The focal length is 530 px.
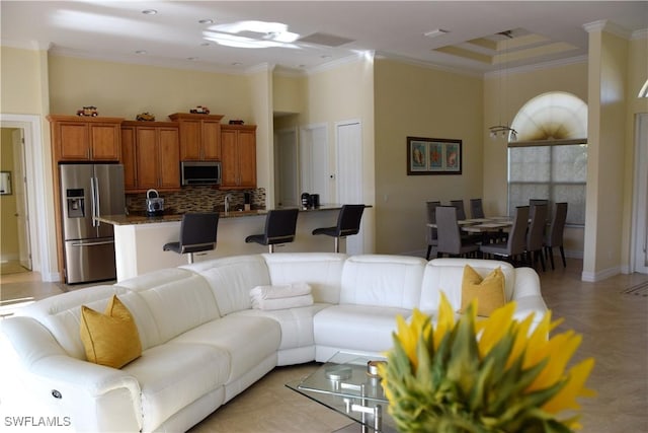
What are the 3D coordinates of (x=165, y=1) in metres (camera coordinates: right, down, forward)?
(-1.64, -2.22, 5.48)

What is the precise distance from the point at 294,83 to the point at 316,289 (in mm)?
5830

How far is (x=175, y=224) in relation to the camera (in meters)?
5.69

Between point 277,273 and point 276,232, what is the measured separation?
4.80 feet

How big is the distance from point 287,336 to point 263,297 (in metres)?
0.39

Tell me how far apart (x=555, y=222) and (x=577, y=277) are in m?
0.95

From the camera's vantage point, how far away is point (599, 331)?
190 inches

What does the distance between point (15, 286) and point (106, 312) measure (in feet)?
16.8

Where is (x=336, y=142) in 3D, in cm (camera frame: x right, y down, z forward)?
(21, -123, 878)

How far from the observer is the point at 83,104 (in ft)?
25.5

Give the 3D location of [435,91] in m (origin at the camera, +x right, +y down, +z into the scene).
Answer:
(1.90, -2.12, 9.00)

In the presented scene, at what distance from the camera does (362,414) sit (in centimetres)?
267

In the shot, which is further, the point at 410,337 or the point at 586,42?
the point at 586,42

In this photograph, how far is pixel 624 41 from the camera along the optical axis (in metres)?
7.11

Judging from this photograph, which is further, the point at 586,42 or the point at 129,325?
the point at 586,42

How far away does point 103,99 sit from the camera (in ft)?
26.0

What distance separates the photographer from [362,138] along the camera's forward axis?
8.25 m

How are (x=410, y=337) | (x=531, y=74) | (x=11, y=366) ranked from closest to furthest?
(x=410, y=337) < (x=11, y=366) < (x=531, y=74)

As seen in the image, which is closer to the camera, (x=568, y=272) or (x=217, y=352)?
(x=217, y=352)

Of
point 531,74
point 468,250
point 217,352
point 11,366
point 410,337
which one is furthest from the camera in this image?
point 531,74

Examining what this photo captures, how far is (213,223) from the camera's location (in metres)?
5.48

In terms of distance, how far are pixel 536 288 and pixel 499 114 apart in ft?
21.5

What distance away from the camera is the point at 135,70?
8.20 m
